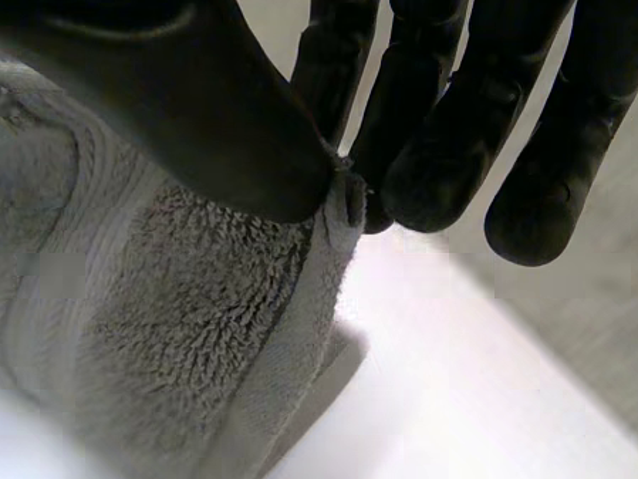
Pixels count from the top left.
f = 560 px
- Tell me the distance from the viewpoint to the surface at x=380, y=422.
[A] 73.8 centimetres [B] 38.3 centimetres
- [B]
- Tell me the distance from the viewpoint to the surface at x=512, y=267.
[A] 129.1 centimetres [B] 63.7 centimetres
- [B]
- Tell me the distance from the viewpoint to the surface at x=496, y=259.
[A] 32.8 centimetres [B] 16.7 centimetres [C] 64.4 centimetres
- [C]
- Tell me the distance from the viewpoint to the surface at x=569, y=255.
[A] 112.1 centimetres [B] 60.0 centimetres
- [B]
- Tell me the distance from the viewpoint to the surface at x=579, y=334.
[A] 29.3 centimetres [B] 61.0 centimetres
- [B]
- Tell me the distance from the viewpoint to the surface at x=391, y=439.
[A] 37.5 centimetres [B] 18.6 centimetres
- [A]
